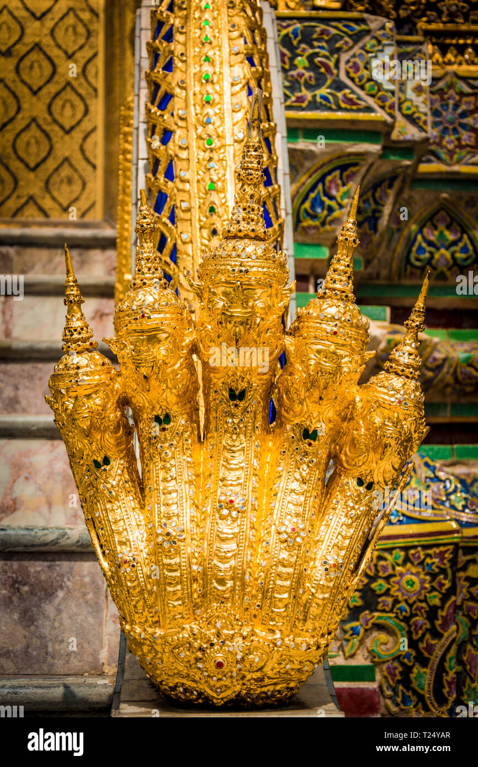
The depth at the golden naga sculpture is 2.52 meters.
Straight-line distance, the stone pedestal at (157, 706) to the naga head at (242, 275): 0.82 meters.
Checking the decorative gold spire at (250, 183) against the surface at (402, 524), the one with less depth is the decorative gold spire at (250, 183).
Along the camera's viewing axis, the naga head at (242, 275) is 2.45 meters out.
Along the camera's viewing axis, the stone pedestal is 2.55 meters out.
Checking the surface at (183, 658) against the surface at (448, 572), the farther from the camera turns out to be the surface at (448, 572).
The image puts the surface at (323, 576) at a depth of 2.52 meters.
The segment joining the decorative gold spire at (250, 183) and the golden naga sculpture at (240, 481) has a length of 0.55 meters.
